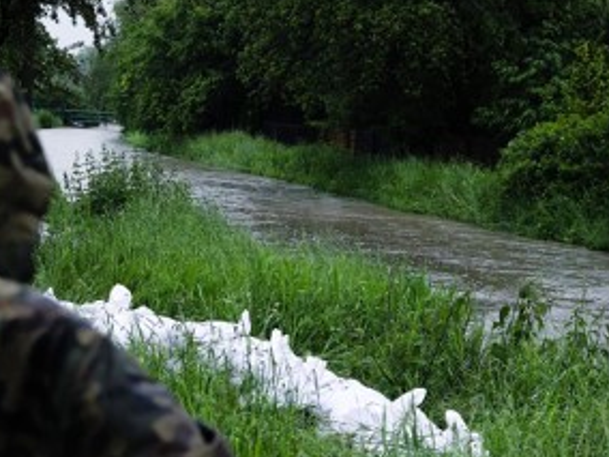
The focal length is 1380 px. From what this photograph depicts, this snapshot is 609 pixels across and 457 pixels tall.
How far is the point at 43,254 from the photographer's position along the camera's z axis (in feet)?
31.2

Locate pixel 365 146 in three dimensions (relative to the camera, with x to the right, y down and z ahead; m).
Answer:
(1.37, -1.82, 31.21)

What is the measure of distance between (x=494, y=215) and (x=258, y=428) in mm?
15692

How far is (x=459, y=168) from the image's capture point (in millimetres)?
22842

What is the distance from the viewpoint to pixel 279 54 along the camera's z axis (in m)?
28.2

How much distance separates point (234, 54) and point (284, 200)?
20495 mm

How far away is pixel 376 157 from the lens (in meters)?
28.1

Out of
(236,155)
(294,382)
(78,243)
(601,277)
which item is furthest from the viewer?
(236,155)

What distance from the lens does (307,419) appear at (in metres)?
5.37

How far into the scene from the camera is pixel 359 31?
24.9 metres

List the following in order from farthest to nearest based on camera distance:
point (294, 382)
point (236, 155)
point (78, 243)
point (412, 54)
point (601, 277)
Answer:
point (236, 155)
point (412, 54)
point (601, 277)
point (78, 243)
point (294, 382)

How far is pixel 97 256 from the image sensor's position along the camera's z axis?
362 inches

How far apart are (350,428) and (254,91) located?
36136 millimetres

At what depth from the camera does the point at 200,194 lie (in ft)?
77.2

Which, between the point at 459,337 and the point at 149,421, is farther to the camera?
the point at 459,337

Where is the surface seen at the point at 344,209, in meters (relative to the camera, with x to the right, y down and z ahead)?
(0.64, -0.31, 22.56)

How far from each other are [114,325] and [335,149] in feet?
82.7

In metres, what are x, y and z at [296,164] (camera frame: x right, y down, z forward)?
(-0.17, -1.47, 31.87)

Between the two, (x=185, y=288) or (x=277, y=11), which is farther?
(x=277, y=11)

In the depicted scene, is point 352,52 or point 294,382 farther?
point 352,52

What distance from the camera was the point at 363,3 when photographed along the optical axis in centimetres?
2537

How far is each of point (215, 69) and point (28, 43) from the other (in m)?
31.6

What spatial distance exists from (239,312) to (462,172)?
15.4 meters
